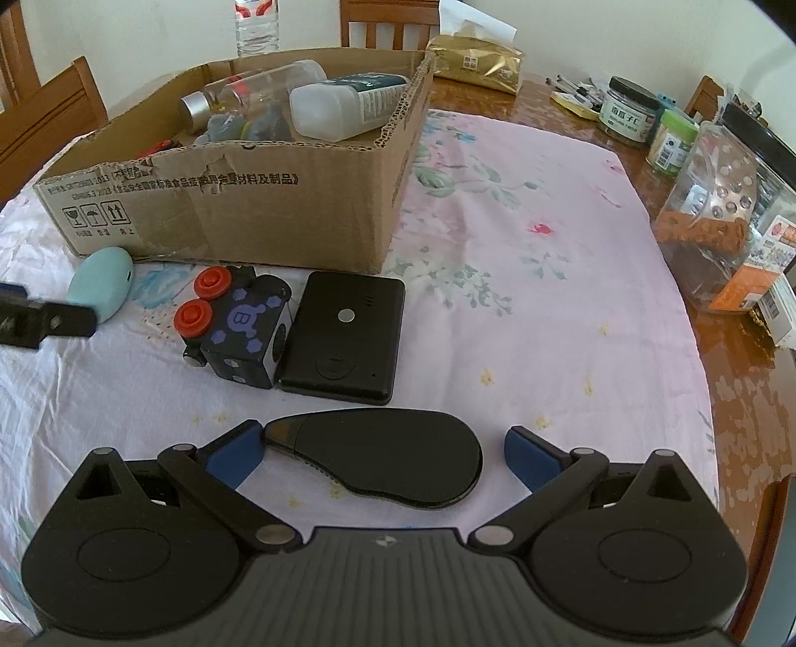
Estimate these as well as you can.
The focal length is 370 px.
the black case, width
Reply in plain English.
A gripper closing on the black case needs an opening of about 50 mm.
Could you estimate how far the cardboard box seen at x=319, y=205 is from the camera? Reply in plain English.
The cardboard box seen at x=319, y=205 has a depth from the camera of 155 mm.
